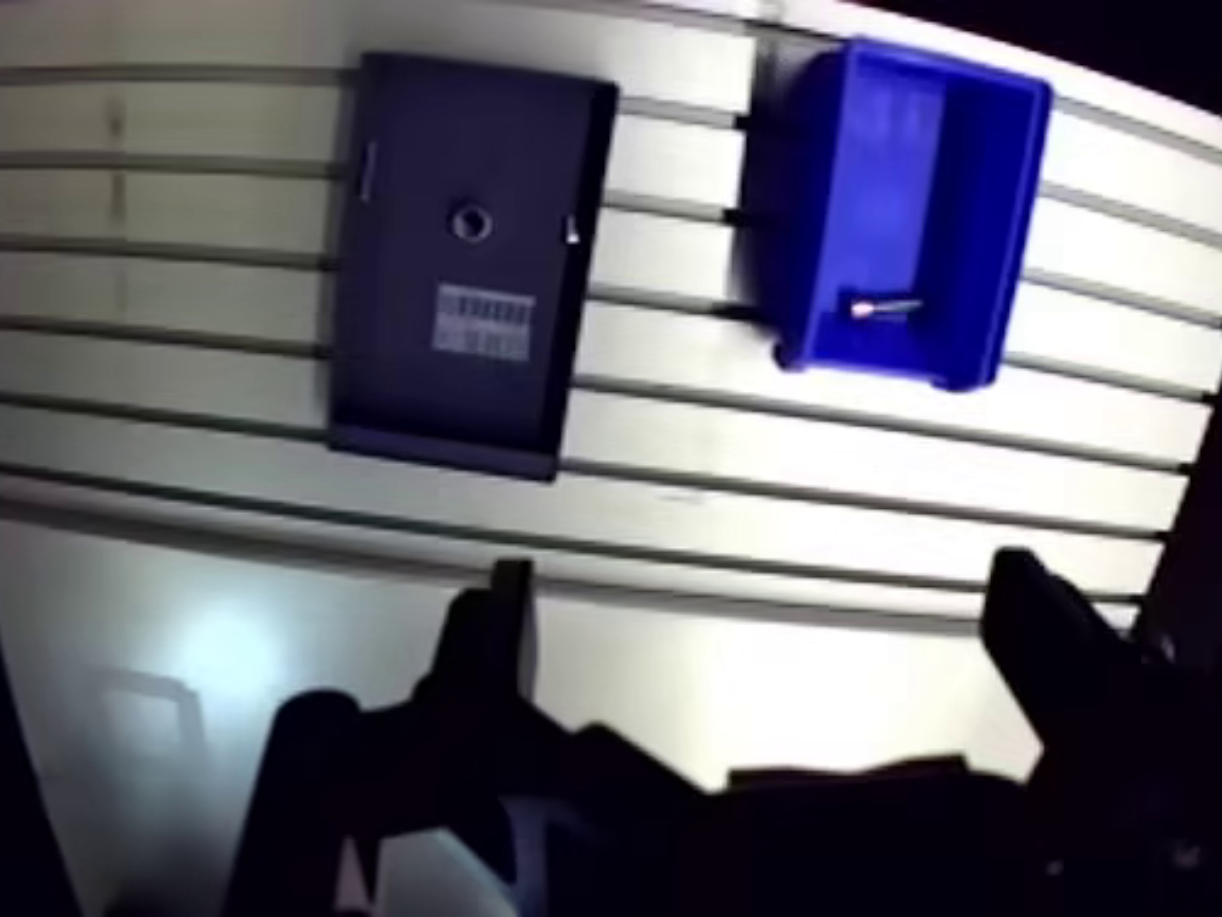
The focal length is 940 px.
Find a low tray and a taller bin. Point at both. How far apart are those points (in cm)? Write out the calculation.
Low tray: pixel (467, 254), depth ≈ 47.0 cm
Taller bin: pixel (903, 206), depth ≈ 46.3 cm
Difference in the image plane ≈ 23.0 cm
Depth difference = 47.0 - 46.3 = 0.7 cm
Distance = √(difference in the image plane² + depth difference²) = √(23.0² + 0.7²) = 23.0 cm
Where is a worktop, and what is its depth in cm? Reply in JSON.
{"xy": [791, 488], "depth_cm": 53.5}
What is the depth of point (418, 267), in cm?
47.2
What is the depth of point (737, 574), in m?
0.553
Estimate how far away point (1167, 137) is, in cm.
44.6
